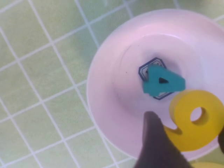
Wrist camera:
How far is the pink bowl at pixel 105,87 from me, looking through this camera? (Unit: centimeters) Maybe 20.1 centimeters.
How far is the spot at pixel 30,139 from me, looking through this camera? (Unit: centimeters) Maybe 23.7 centimeters.
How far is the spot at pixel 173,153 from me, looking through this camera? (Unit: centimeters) Maybe 7.2 centimeters.
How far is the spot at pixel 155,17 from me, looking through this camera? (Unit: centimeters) Maybe 16.9 centimeters.
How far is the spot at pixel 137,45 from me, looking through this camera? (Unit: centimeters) Maybe 19.9 centimeters.
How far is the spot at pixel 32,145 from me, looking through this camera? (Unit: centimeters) Maybe 23.9 centimeters.
